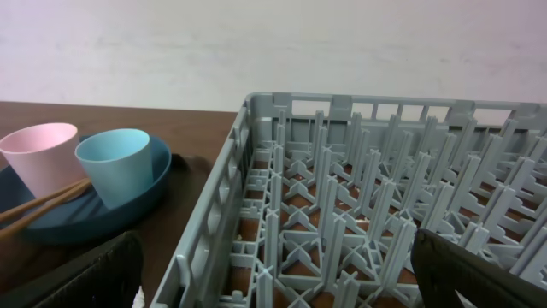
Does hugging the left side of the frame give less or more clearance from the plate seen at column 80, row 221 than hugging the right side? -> less
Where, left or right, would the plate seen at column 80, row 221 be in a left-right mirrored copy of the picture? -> right
